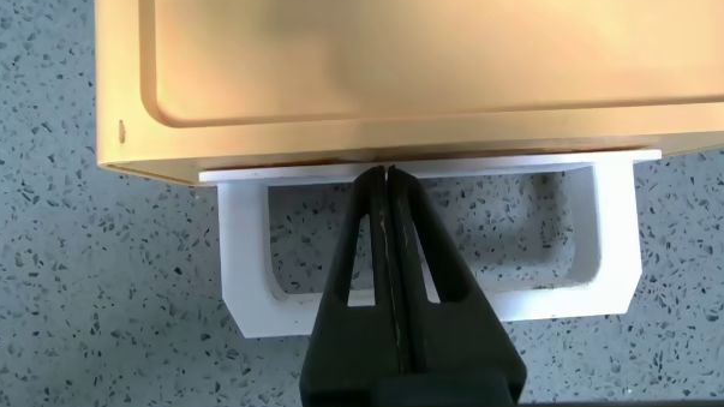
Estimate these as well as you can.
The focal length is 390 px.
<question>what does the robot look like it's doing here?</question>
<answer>It seems to be reaching for the white handle-like frame on the side of the orange-tan box, maybe to pull it.</answer>
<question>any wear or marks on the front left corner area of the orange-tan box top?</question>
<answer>a small dark scuff or chip</answer>
<question>Is it the case that the handle located at <246, 271> is closer to the camera than the drawer located at <396, 67>? Reply YES or NO.</question>
<answer>NO.</answer>
<question>Tell which is farther away: the spot at pixel <492, 12> or the spot at pixel <49, 385>. Tell me briefly.</question>
<answer>Probably the spot at pixel <49, 385>.</answer>
<question>I want to know how far the handle located at <246, 271> is from the drawer located at <396, 67>. Give it in cm. Tell me briefly.</question>
<answer>Best guess: 8.1 cm.</answer>
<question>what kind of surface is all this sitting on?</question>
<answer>a grey speckled, terrazzo-like surface</answer>
